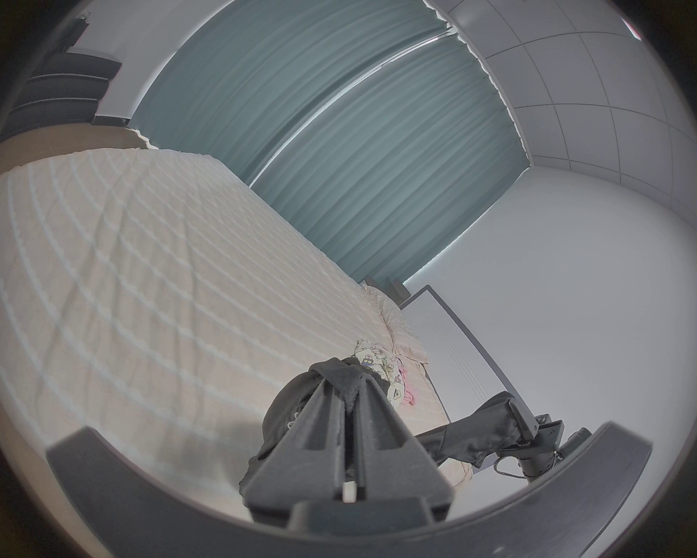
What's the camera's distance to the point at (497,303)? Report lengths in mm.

Approx. 1160 mm

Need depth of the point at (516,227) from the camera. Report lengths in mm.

Approx. 1351 mm

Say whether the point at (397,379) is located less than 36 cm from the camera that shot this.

Nope

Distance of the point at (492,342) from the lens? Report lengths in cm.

Approx. 103.0 cm

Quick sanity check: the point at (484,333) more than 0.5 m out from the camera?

Yep

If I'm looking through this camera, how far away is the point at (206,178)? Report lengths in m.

Approx. 0.703 m

